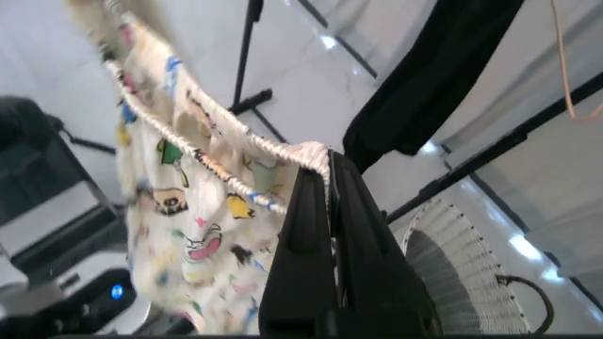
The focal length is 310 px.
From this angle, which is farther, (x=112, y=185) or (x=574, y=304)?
(x=574, y=304)

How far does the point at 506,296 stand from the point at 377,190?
63.8 cm

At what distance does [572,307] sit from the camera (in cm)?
133.2

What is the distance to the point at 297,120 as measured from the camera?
53.27 inches

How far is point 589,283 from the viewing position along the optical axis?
1341 millimetres

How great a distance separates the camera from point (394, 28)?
144.8 centimetres

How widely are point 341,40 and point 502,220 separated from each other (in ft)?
4.01

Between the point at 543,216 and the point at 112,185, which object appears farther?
the point at 543,216

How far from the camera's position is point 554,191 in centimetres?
127.2

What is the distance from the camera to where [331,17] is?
162.7 centimetres

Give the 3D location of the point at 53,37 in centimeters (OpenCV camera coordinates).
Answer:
(-95.7, -52.5, 117.3)

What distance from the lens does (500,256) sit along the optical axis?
1.35 meters

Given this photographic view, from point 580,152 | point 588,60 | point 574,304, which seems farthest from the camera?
point 574,304

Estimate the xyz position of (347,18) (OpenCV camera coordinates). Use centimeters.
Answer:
(24.9, -79.6, 157.7)

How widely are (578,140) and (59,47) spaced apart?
2.00 metres

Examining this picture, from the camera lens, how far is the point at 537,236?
1366 mm

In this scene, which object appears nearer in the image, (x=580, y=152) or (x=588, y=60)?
(x=588, y=60)

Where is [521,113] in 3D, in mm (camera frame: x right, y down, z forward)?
(857, -225, 1165)

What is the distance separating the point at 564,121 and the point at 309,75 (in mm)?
1059

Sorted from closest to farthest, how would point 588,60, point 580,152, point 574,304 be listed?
point 588,60 → point 580,152 → point 574,304

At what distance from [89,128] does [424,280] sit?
1237 millimetres

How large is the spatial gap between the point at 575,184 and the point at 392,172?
0.71m

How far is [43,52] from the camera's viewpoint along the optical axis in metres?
1.14
